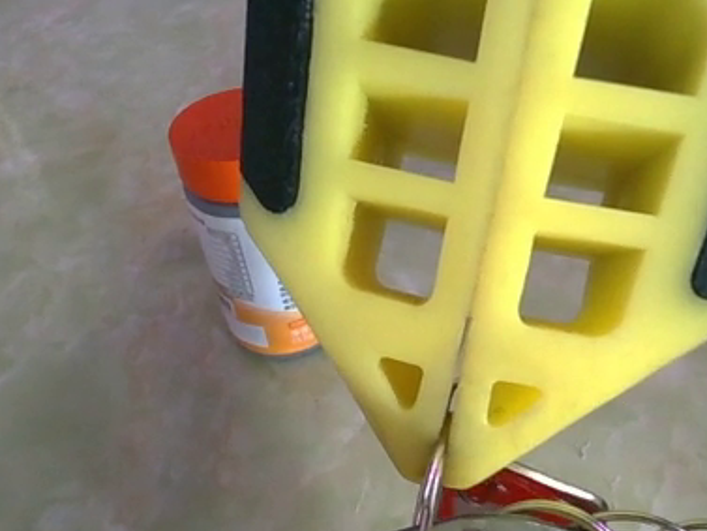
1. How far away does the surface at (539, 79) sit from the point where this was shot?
Looks like 6.5 cm.
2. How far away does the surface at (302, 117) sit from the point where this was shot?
Looks like 7.1 cm.
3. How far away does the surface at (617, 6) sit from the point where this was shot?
Looks like 6.8 cm.
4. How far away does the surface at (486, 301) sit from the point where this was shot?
Looks like 7.3 cm.
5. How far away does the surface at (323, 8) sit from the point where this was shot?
Looks like 6.8 cm.
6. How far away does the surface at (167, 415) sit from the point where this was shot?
Looks like 31.9 cm.
